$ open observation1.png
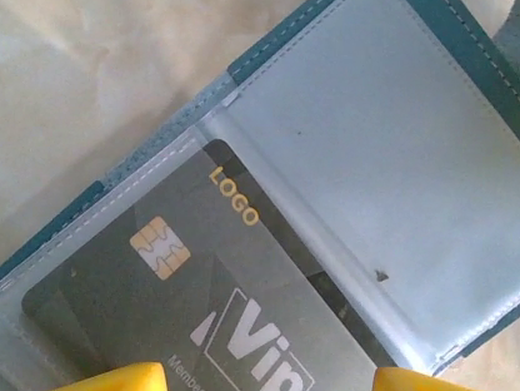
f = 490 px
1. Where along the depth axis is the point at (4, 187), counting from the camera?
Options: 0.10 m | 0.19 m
0.10 m
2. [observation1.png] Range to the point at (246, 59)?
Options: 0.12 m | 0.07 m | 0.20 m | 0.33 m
0.12 m
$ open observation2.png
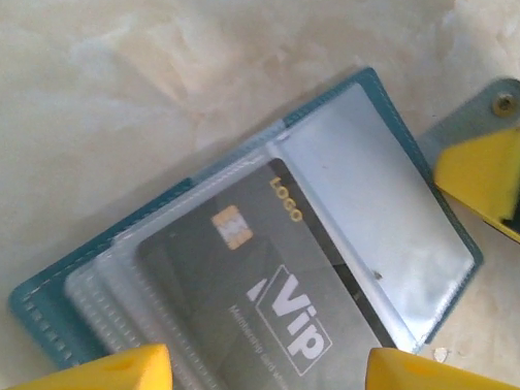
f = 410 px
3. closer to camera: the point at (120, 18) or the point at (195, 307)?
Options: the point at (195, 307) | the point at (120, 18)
the point at (195, 307)
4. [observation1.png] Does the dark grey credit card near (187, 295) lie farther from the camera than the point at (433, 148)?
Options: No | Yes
No
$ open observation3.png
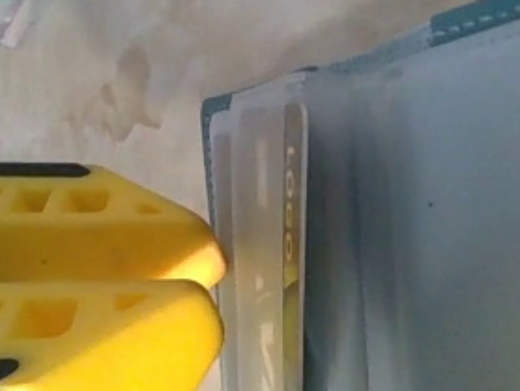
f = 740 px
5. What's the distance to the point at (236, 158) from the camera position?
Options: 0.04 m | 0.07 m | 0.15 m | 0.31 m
0.15 m
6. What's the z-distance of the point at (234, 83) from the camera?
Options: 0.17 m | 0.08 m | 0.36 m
0.17 m
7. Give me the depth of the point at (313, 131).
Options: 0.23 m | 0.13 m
0.13 m
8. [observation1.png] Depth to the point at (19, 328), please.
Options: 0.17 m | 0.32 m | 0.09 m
0.09 m
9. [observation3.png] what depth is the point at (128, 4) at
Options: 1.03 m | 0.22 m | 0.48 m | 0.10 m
0.22 m
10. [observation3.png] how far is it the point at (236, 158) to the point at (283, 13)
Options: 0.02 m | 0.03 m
0.03 m
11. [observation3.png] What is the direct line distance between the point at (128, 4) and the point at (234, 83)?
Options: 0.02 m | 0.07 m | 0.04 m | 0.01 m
0.07 m
